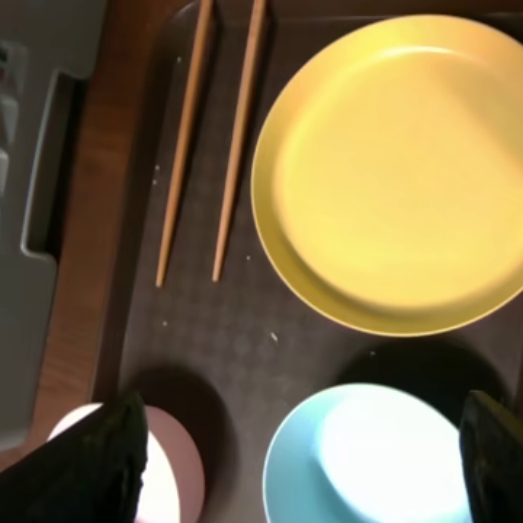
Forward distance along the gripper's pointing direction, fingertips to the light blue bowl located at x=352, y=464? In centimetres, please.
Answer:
approx. 13.5 cm
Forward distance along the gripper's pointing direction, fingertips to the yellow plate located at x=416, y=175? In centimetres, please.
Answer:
approx. 20.5 cm
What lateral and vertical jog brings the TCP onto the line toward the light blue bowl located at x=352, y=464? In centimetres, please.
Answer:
3.2 cm right, 15.9 cm down
